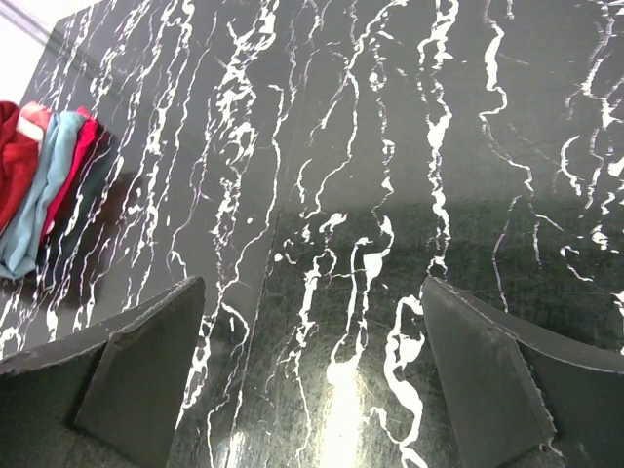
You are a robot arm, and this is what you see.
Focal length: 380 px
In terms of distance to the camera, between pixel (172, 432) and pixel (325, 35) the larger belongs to pixel (325, 35).
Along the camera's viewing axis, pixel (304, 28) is 38.6 cm out.
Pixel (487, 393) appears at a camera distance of 9.4 cm.
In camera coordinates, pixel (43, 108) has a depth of 47.7 cm.
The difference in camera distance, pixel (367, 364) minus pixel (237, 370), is -4.1 cm.
